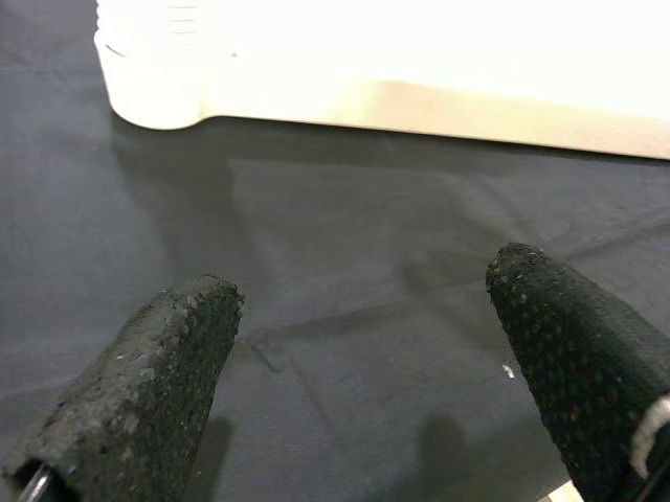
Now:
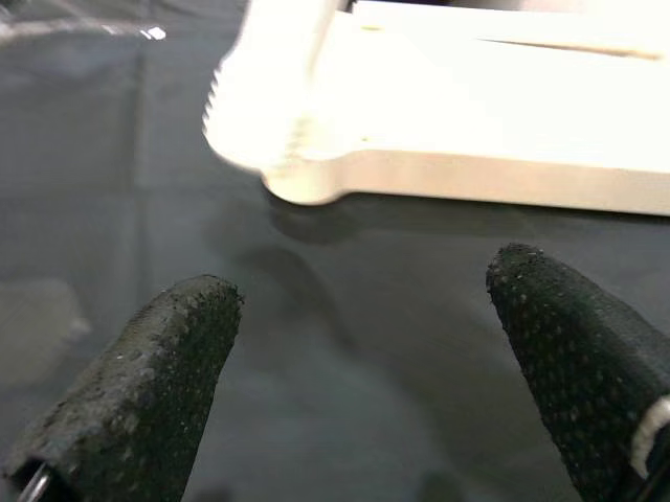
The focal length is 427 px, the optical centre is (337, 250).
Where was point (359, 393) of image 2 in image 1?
hidden
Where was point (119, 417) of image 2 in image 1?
on the gripper
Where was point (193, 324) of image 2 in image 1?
on the gripper
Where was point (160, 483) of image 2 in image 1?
on the gripper
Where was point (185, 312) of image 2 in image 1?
on the gripper
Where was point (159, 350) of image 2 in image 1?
on the gripper
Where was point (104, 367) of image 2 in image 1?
on the gripper
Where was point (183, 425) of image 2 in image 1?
on the gripper
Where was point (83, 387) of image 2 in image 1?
on the gripper
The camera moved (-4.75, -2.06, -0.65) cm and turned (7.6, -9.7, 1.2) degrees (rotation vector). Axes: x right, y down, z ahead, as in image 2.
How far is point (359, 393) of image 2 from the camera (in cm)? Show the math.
Match in image 1: hidden, so can't triangulate
Estimated depth: about 19.8 cm
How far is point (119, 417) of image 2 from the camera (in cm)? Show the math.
Match in image 1: it moves with the camera, so can't triangulate
Estimated depth: about 5.7 cm
